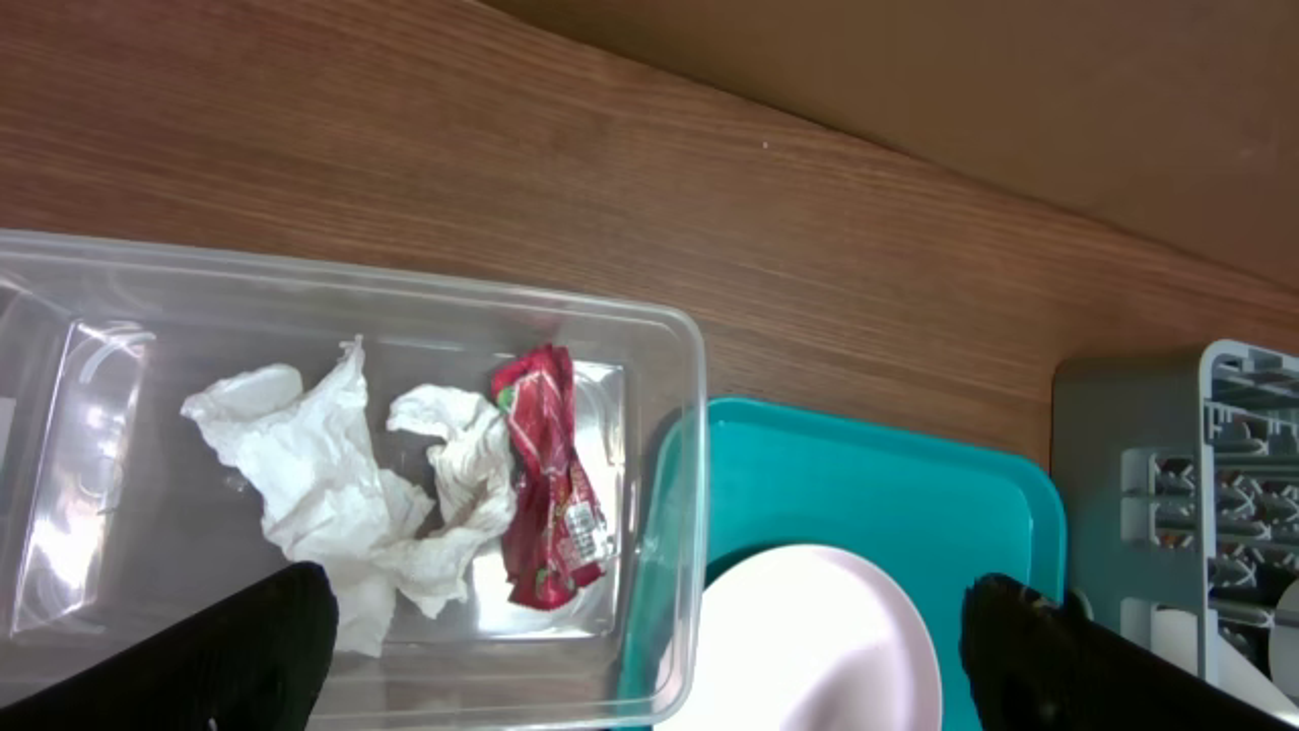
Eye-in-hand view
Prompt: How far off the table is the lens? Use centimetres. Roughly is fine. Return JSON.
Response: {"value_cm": 40}

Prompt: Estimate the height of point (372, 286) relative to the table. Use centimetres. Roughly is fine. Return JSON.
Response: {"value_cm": 10}

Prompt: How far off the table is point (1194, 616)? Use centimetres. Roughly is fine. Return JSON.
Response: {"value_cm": 10}

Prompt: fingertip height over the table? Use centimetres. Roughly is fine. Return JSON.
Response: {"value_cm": 30}

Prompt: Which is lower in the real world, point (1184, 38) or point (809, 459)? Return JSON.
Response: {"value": "point (809, 459)"}

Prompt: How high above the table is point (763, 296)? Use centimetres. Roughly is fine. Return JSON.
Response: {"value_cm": 0}

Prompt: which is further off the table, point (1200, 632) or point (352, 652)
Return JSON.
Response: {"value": "point (1200, 632)"}

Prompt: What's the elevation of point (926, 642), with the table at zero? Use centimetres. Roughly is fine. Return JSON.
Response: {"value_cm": 2}

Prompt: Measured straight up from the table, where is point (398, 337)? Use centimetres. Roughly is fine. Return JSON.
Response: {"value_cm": 2}

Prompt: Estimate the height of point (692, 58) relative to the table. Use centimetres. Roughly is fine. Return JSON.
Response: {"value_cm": 2}

